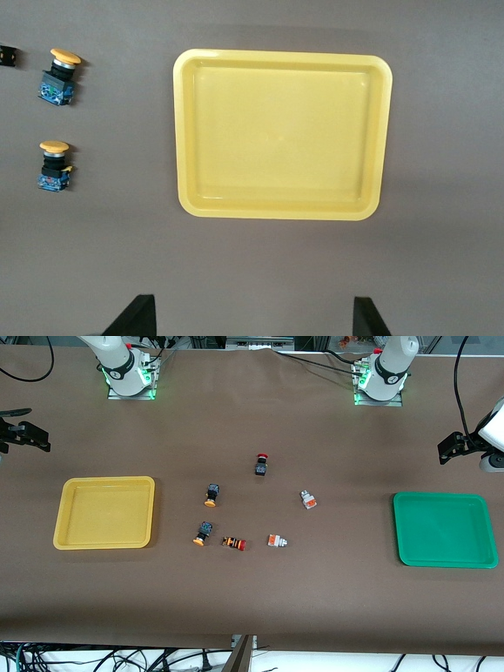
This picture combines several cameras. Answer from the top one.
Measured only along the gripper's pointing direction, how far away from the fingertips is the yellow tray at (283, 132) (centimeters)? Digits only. 40.9
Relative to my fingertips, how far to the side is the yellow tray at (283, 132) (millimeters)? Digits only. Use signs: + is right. 19
